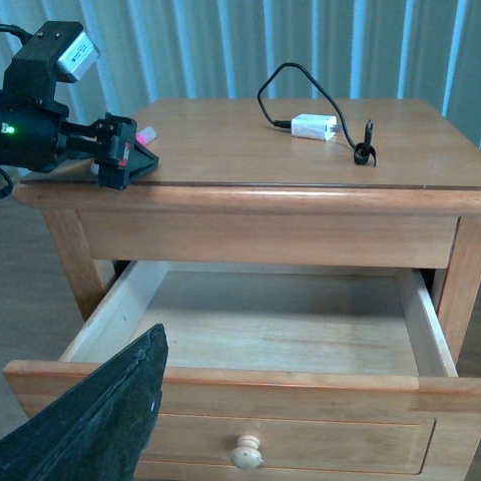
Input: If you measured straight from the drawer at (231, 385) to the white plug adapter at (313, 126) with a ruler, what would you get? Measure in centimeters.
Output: 31.3 centimeters
